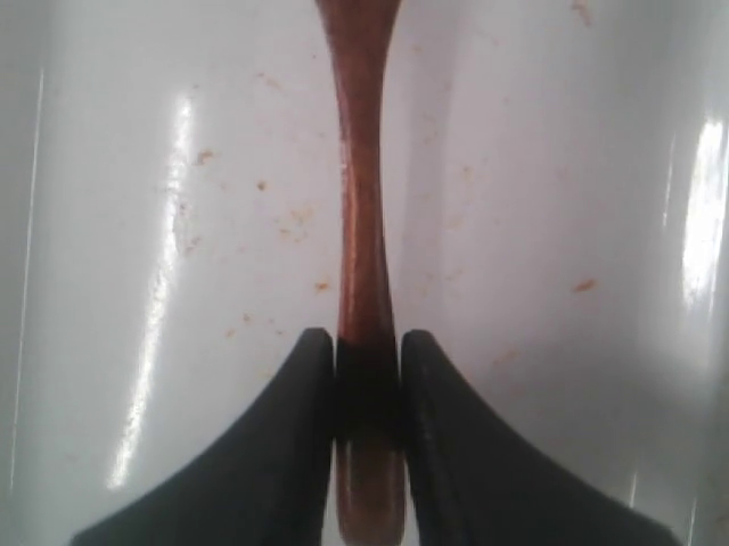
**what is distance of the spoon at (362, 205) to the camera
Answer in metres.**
0.107 m.

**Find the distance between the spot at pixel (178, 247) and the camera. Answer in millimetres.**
151 mm.

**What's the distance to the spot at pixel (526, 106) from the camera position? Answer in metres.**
0.143 m.

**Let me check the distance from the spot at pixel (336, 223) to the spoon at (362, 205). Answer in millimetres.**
40 mm.

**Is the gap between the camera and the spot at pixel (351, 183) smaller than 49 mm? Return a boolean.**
False

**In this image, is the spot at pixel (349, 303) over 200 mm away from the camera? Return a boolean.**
False

